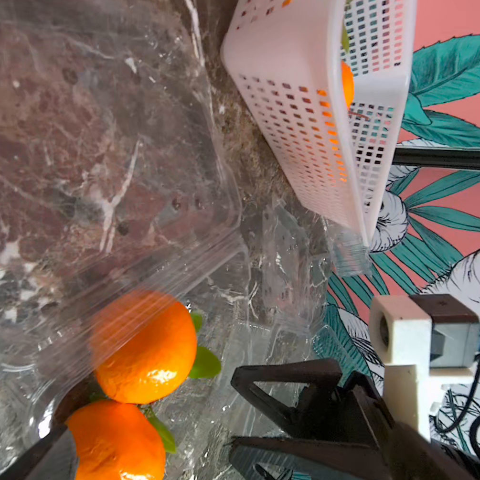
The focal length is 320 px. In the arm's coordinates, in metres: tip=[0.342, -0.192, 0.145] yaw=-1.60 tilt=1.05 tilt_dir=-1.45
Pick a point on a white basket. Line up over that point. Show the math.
White basket: at (282, 53)
Where the gripper would land: (0, 323)
Gap right in the picture ~ 0.165 m
Gap up in the picture ~ 0.128 m
Picture right, in the arm's axes = (cos(yaw), sin(yaw)) = (cos(-1.60), sin(-1.60)) = (-0.029, -1.000)
Picture up, in the arm's axes = (-sin(yaw), cos(yaw)) = (1.000, -0.029)
Move = gap right * picture right + gap up * picture up = 0.165 * (-0.029, -1.000) + 0.128 * (1.000, -0.029) = (0.123, -0.169) m
Target = tip + move = (0.342, -0.192) + (0.123, -0.169) = (0.465, -0.361) m
Distance to move = sqrt(0.123**2 + (-0.169)**2) = 0.209 m
Lined up before moving (within 0.02 m)? 0.209 >= 0.02, so no
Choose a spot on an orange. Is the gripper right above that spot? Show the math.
Orange: at (120, 444)
Where the gripper would land: (0, 323)
Gap right in the picture ~ 0.019 m
Gap up in the picture ~ -0.062 m
Picture right, in the arm's axes = (cos(yaw), sin(yaw)) = (cos(-1.60), sin(-1.60)) = (-0.029, -1.000)
Picture up, in the arm's axes = (-sin(yaw), cos(yaw)) = (1.000, -0.029)
Move = gap right * picture right + gap up * picture up = 0.019 * (-0.029, -1.000) + (-0.062) * (1.000, -0.029) = (-0.063, -0.017) m
Target = tip + move = (0.342, -0.192) + (-0.063, -0.017) = (0.279, -0.209) m
Distance to move = sqrt((-0.063)**2 + (-0.017)**2) = 0.065 m
Lined up (within 0.02 m)? 0.065 >= 0.02, so no
